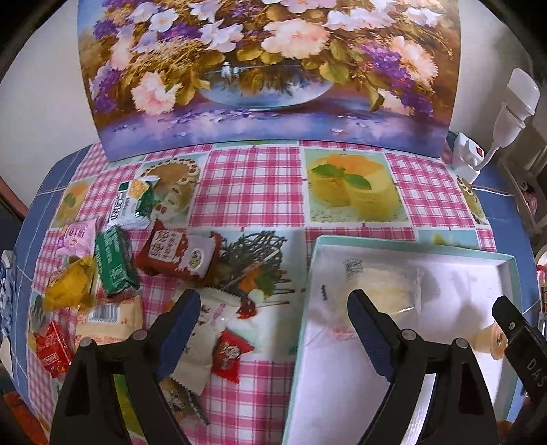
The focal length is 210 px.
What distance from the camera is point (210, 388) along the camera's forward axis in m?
0.142

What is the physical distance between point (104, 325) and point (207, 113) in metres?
0.285

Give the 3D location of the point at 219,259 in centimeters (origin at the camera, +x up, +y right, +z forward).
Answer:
(-2.4, -5.2, 20.0)

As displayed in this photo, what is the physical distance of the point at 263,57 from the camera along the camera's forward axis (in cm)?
18.8

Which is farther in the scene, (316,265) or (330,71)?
(330,71)

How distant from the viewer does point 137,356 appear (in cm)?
5.6

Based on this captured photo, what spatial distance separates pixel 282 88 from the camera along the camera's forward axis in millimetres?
218

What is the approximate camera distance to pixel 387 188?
0.746 feet

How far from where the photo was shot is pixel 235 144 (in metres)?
0.280

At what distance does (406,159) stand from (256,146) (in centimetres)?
22.2

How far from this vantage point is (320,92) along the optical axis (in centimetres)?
21.7

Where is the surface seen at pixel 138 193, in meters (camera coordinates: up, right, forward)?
(0.051, -0.164, 0.216)

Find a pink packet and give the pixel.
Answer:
(77, 236)

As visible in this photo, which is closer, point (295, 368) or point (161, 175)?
point (295, 368)

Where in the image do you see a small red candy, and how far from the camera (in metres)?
(231, 354), 0.144 metres

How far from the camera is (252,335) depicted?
165mm

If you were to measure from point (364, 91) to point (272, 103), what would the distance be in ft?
0.407

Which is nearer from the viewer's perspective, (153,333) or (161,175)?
(153,333)

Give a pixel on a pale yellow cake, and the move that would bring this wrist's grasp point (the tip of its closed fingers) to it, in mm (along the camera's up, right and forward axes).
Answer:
[390,291], offset (-6, 85, 1)

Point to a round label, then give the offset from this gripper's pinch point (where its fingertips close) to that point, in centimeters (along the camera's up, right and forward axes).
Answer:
(196,259), offset (1.3, -6.6, 4.4)

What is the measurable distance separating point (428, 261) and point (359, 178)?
12.7 cm

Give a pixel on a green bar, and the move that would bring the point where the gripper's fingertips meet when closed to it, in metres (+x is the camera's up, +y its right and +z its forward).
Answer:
(115,265), offset (0.003, -0.166, 0.044)

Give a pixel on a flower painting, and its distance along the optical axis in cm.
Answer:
[267, 75], 20.7 cm
